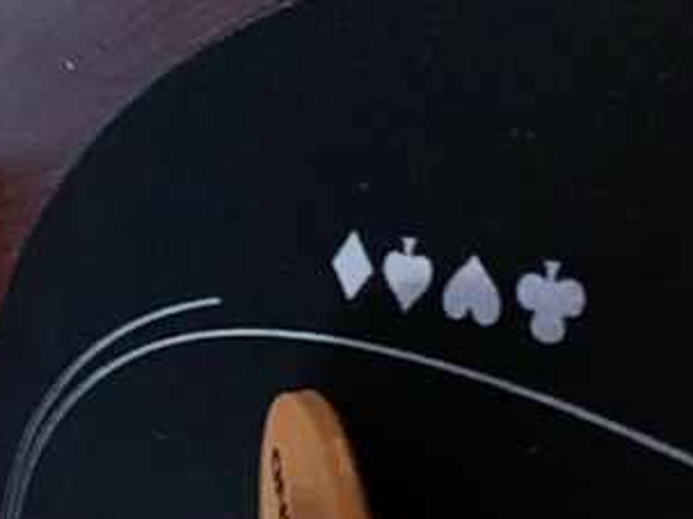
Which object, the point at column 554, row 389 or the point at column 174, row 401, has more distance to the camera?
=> The point at column 174, row 401 is further away.
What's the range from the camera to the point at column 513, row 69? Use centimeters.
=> Roughly 8.7 centimeters.
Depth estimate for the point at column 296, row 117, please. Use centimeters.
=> I'd estimate 11.7 centimeters.
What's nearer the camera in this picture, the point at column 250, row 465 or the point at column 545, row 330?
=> The point at column 545, row 330 is the nearer one.
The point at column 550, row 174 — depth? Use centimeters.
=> Around 8.4 centimeters.
